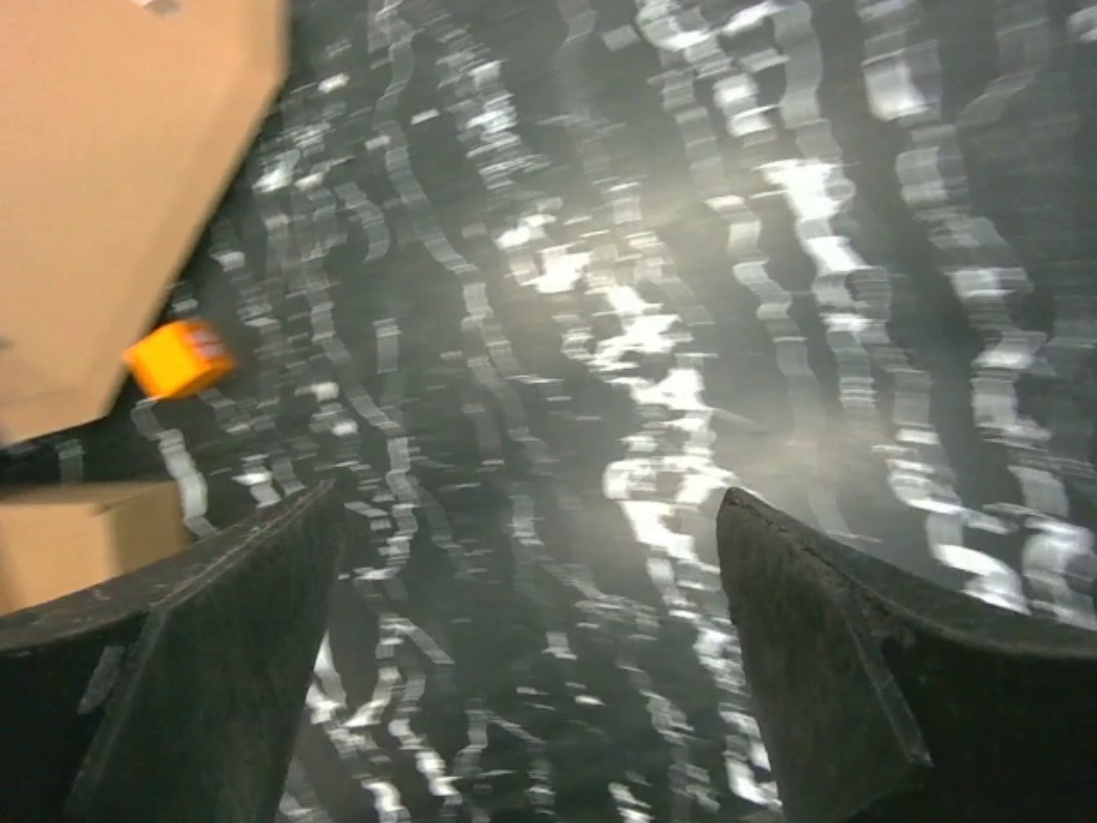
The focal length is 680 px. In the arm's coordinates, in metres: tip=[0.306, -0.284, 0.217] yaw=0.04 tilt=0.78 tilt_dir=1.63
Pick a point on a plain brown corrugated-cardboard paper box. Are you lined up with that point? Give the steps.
Plain brown corrugated-cardboard paper box: pixel (134, 103)
Going straight down, the gripper lands at: (545, 416)
Error right in the picture ≈ -0.208 m
Error up in the picture ≈ 0.158 m
Picture right, in the arm's axes = (cos(yaw), sin(yaw)) = (cos(0.04), sin(0.04)) = (0.999, 0.040)
Picture up, in the arm's axes = (-sin(yaw), cos(yaw)) = (-0.040, 0.999)
Move = error right × picture right + error up × picture up = -0.208 × (0.999, 0.040) + 0.158 × (-0.040, 0.999) = (-0.214, 0.150) m
New position = tip + move = (0.306, -0.284) + (-0.214, 0.150) = (0.092, -0.134) m
Distance to move = √((-0.214)² + 0.150²) = 0.261 m
Lined up (within 0.02 m)? 0.261 ≥ 0.02, so no
